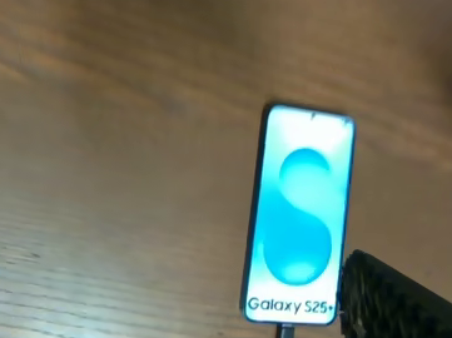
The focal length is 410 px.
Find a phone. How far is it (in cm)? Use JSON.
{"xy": [307, 140], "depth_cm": 30.4}
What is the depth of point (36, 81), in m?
0.271
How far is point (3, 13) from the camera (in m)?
0.268
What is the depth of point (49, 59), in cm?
27.3
